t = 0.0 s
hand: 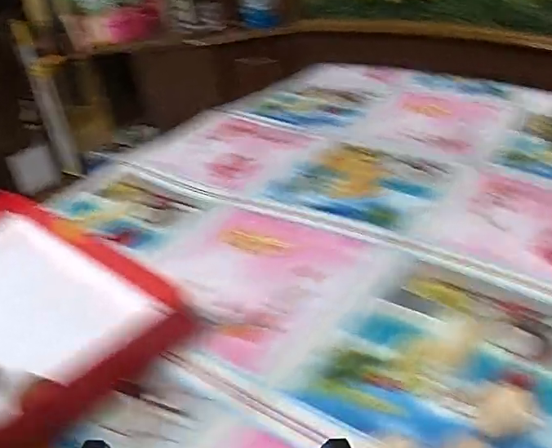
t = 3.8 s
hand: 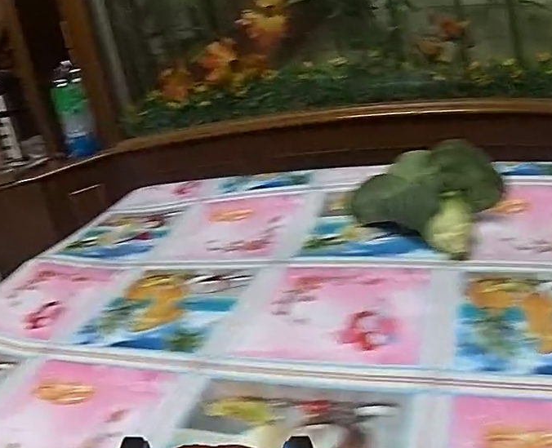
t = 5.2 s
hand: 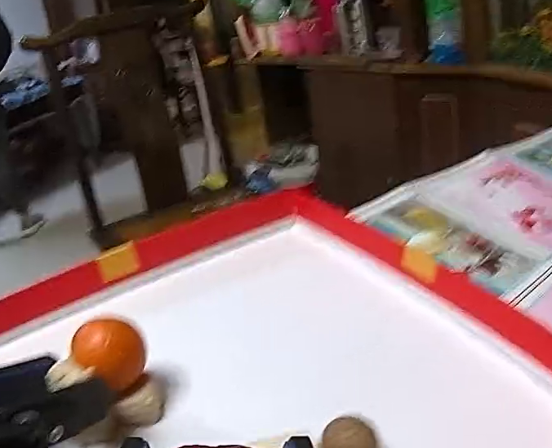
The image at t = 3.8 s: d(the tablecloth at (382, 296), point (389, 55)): 105 cm
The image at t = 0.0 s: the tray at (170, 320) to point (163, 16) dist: 176 cm
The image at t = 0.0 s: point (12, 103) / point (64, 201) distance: 279 cm
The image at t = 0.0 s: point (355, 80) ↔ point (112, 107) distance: 174 cm
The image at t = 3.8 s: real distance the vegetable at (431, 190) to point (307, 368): 19 cm
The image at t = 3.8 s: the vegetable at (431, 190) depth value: 39 cm
